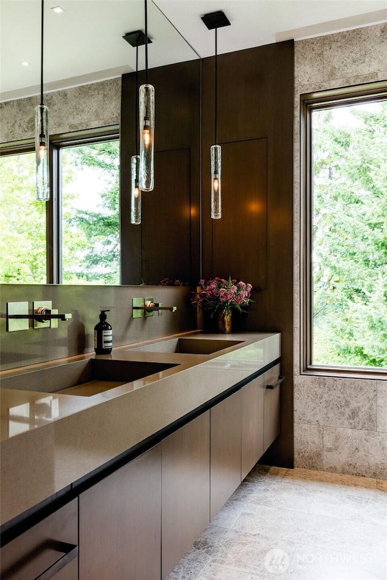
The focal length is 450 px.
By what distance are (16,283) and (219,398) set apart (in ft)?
3.15

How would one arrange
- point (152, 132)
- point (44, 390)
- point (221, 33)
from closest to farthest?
point (44, 390) → point (152, 132) → point (221, 33)

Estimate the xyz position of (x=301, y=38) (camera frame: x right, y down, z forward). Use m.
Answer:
(0.71, -1.66, 2.98)

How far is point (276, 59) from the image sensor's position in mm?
3039

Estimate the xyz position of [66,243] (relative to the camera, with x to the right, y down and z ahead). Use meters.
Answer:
(-0.51, -0.19, 1.82)

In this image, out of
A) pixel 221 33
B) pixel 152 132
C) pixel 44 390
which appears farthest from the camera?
pixel 221 33

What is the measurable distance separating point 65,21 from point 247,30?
1.43 meters

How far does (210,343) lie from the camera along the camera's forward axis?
258 cm

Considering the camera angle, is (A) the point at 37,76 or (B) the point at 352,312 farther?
(B) the point at 352,312

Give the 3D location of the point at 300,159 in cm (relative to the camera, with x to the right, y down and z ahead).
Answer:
(72, -88, 303)

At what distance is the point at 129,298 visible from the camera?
2.33 m

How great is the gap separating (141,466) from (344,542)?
1.34 m

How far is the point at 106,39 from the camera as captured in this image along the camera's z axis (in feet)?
7.07

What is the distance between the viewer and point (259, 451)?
101 inches

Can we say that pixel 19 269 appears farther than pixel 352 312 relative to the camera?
No

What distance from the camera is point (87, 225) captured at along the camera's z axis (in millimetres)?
2021

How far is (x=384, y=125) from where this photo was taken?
9.60 feet

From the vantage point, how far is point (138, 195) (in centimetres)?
240

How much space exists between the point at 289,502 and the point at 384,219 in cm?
184

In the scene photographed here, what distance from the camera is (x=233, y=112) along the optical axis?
3.15 meters

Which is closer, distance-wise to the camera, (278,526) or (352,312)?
(278,526)

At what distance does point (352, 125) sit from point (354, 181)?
1.23 feet

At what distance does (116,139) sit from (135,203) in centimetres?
33
